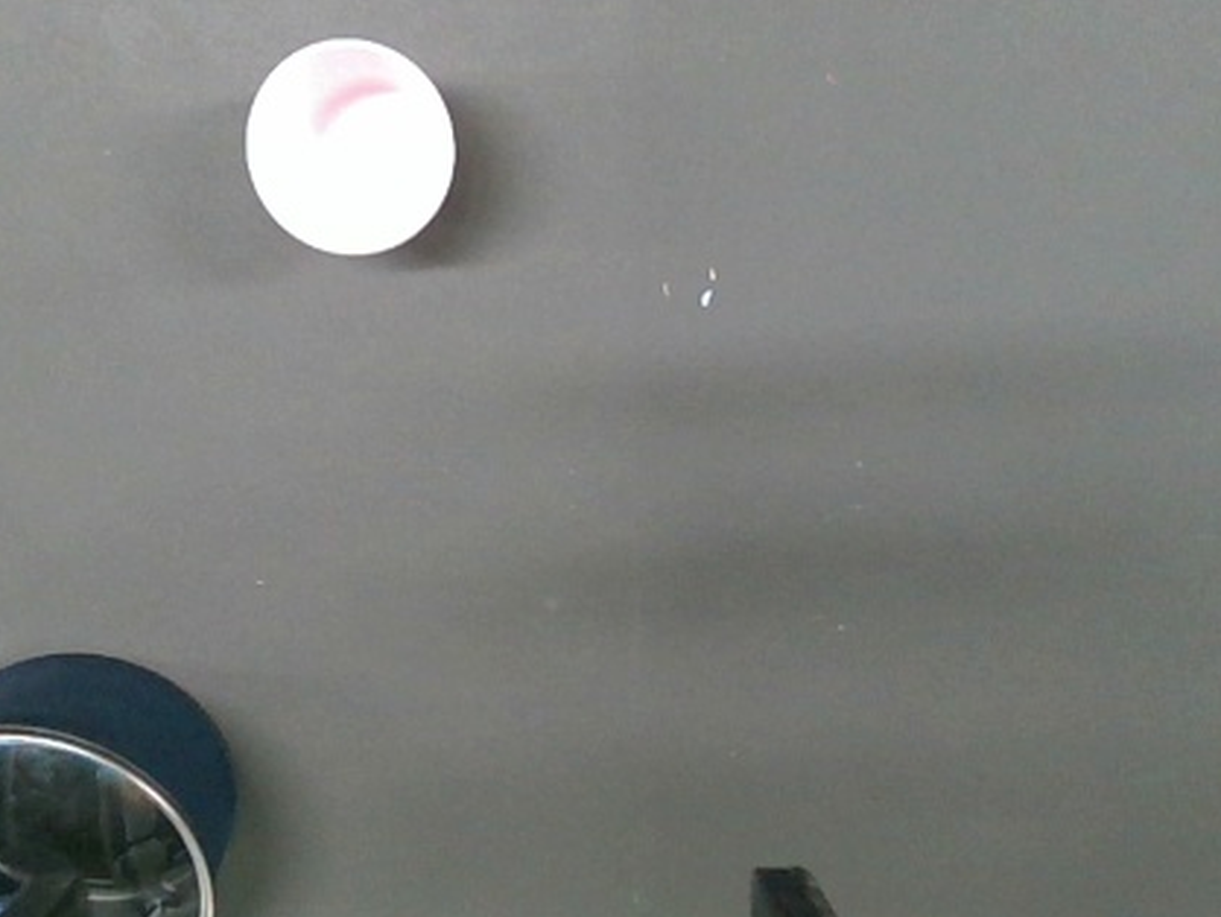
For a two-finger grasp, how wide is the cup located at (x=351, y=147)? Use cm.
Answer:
8.0 cm
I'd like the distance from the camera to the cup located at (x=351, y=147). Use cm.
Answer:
46.4 cm
